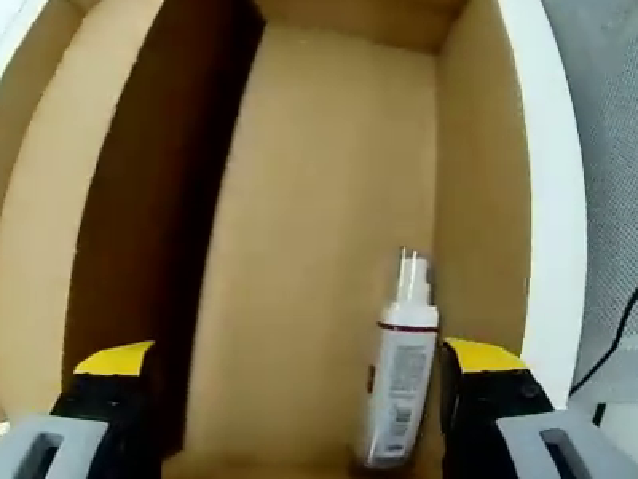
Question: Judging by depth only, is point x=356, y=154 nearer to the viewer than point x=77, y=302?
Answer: no

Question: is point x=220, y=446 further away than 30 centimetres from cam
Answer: no

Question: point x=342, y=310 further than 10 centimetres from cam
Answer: yes

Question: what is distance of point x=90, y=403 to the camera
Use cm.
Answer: It's 6.7 centimetres away.

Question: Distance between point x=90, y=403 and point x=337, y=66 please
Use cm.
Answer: Best guess: 21.9 centimetres.

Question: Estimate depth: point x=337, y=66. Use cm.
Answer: Close to 19.9 centimetres.

